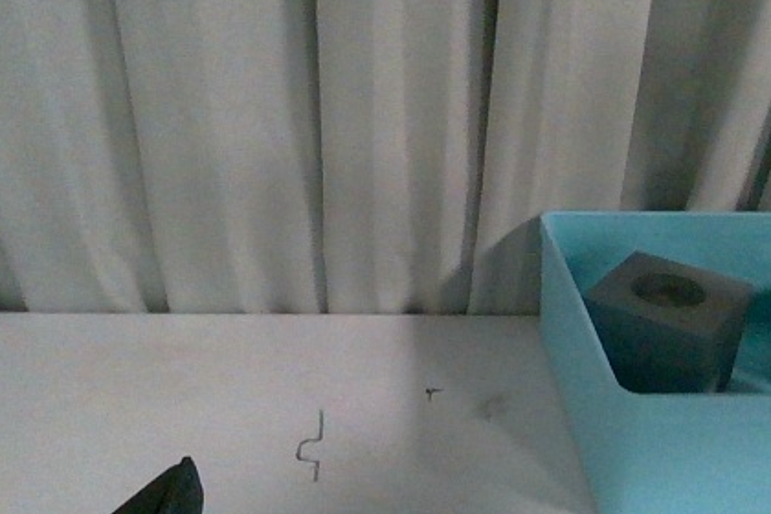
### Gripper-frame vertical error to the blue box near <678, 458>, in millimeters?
Down: 197 mm

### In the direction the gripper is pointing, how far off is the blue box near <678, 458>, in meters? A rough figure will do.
0.23 m

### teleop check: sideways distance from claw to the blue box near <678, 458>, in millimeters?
Right: 134 mm

